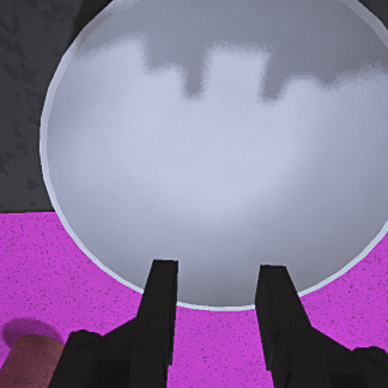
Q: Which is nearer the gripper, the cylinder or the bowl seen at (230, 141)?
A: the bowl
